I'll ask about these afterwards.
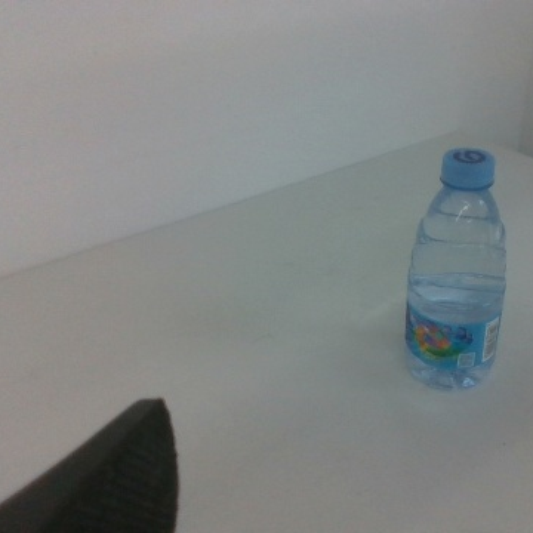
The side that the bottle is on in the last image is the right.
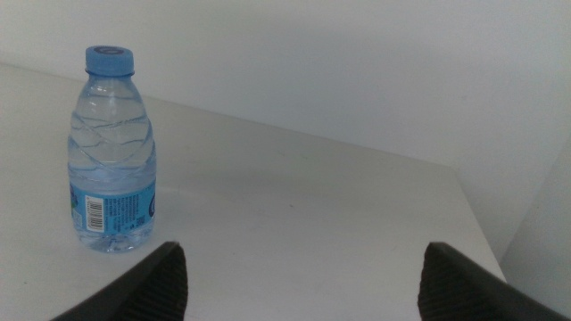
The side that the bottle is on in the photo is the left.
